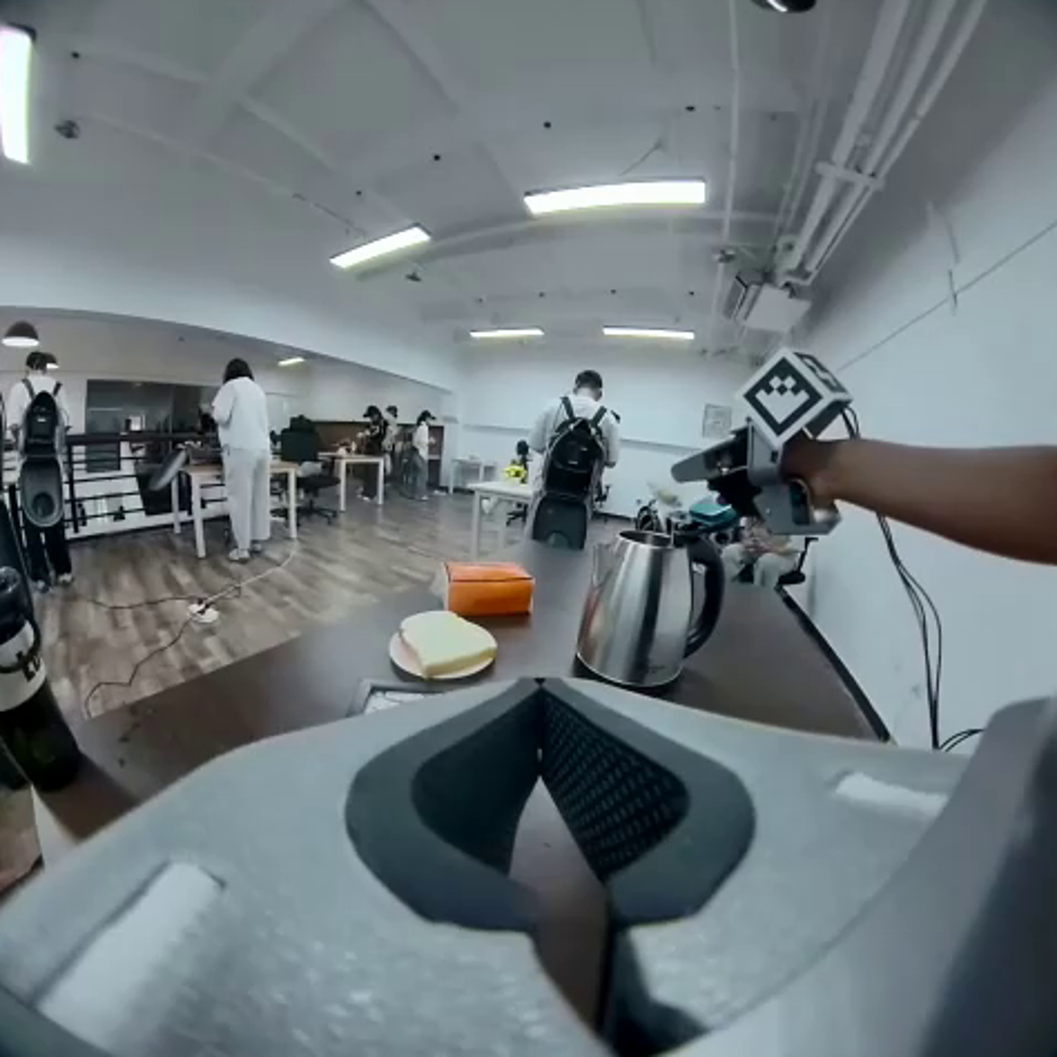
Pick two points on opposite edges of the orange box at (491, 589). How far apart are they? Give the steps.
Actual size ≈ 16.7 cm
Endpoints: (435, 589), (531, 589)
Size in pixels = 531 - 435 = 96 px
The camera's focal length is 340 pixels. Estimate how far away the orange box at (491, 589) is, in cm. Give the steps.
Depth = focal length × actual size / size in pixels = 340 × 16.7 / 96 = 59.1 cm
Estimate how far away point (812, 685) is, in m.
0.41
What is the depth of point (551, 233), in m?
2.50
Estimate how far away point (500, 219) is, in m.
2.37
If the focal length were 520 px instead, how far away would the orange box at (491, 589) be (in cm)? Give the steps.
Depth = focal length × actual size / size in pixels = 520 × 16.7 / 96 = 90.5 cm
